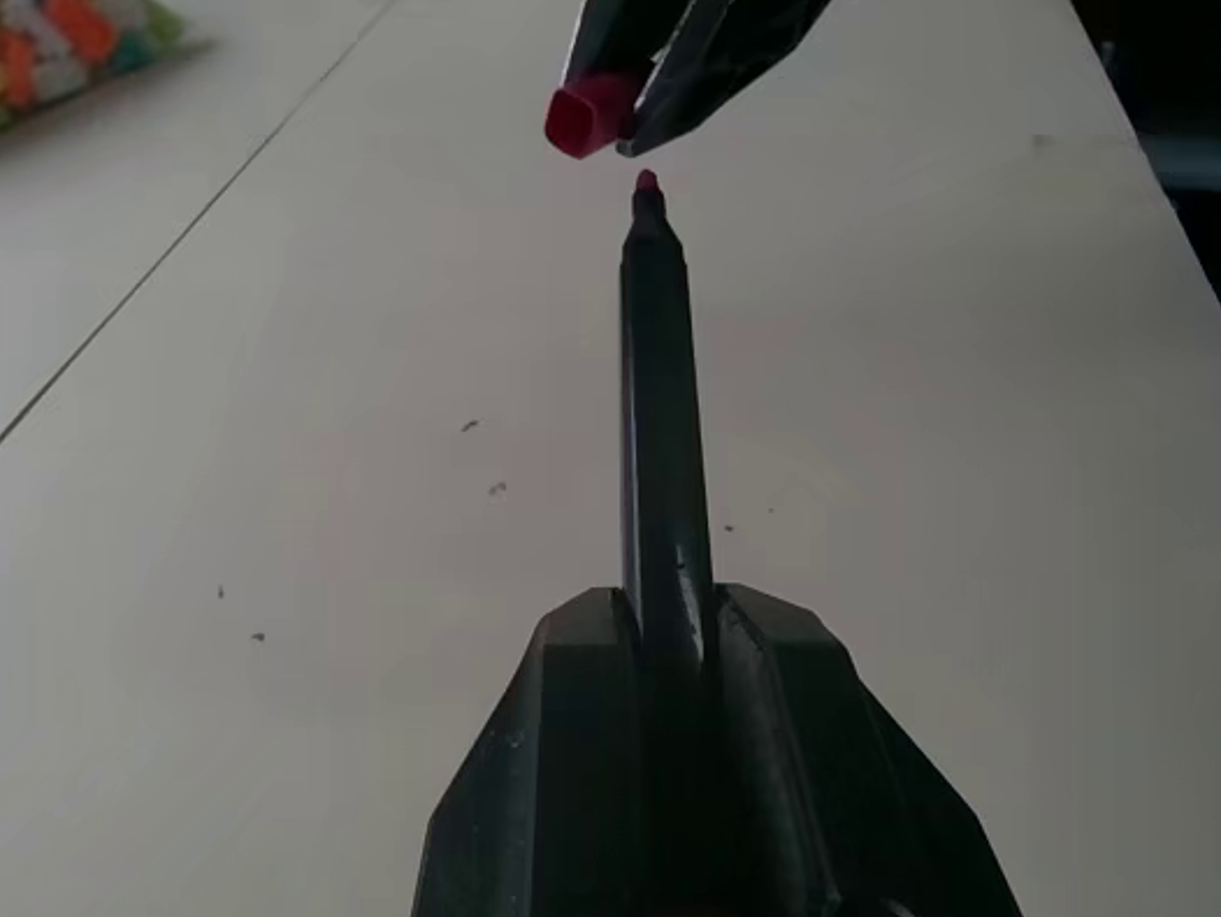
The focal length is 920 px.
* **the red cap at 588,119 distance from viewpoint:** 15.0cm.
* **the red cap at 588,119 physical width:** 1.4cm.
